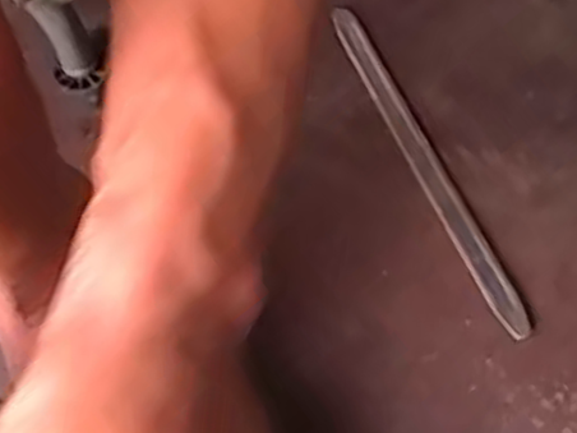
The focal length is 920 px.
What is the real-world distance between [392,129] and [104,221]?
1.263 ft

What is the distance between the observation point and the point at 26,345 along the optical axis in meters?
0.455

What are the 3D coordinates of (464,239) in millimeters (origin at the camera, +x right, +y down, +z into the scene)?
(110, 14, 571)

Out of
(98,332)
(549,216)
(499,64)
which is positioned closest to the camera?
(98,332)

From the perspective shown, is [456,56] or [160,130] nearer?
[160,130]

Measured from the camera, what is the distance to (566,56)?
66.1 cm

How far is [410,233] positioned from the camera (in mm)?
580

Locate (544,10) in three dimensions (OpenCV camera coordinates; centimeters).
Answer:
(19.0, -15.2, 68.5)

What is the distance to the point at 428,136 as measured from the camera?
62.1cm

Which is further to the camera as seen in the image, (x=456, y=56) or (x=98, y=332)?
(x=456, y=56)

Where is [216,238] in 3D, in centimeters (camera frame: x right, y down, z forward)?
(-2.0, 0.6, 27.0)

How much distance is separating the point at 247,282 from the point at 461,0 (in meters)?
0.472

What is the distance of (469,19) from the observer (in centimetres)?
68.1

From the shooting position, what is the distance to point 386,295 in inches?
21.84

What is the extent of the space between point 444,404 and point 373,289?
3.38 inches

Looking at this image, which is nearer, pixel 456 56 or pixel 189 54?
pixel 189 54

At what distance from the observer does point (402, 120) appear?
0.631m

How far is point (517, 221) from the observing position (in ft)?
1.893

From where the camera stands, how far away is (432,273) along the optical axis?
55.9 cm

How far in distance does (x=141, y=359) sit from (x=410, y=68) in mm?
453

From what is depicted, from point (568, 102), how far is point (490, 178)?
9.1 cm

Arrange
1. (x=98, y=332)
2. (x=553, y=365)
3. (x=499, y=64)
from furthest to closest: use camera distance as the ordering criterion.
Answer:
(x=499, y=64)
(x=553, y=365)
(x=98, y=332)

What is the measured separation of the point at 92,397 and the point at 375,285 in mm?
334
